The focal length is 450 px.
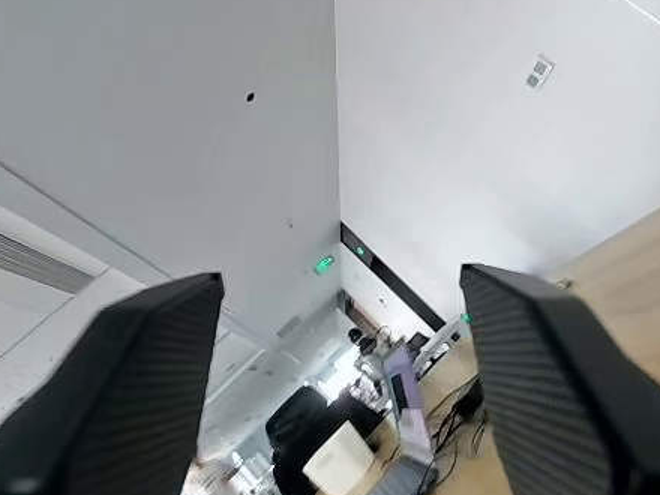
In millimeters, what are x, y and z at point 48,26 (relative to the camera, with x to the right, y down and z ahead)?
(-611, -479, 977)

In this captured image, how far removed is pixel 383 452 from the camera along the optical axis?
1.18 m

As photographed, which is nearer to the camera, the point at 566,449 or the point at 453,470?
the point at 566,449

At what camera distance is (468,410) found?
88.4cm

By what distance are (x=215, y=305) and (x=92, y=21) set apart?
1.20 metres

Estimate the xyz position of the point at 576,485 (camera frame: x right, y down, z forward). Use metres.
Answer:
(0.031, 0.030, 0.057)

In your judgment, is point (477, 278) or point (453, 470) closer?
point (477, 278)

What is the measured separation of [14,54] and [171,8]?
38.8cm

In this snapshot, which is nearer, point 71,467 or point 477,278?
point 71,467

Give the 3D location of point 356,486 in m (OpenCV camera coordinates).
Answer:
(0.064, 0.588, 1.099)

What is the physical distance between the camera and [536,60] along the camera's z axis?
126.6 cm

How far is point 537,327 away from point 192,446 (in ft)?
0.20

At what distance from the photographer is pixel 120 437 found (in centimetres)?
6.1

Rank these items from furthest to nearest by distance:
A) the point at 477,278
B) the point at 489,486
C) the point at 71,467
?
the point at 489,486 → the point at 477,278 → the point at 71,467

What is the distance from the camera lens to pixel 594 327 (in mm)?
68

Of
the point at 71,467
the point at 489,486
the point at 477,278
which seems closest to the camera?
the point at 71,467

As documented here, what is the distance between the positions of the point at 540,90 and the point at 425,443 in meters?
1.00

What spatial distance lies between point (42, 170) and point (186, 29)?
53.4 cm

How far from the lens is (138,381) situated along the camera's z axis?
0.07 metres

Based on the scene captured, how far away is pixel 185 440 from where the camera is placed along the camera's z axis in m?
0.08

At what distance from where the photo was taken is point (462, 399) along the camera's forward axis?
3.023ft

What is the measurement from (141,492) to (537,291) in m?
0.07

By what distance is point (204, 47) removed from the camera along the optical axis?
1.30m
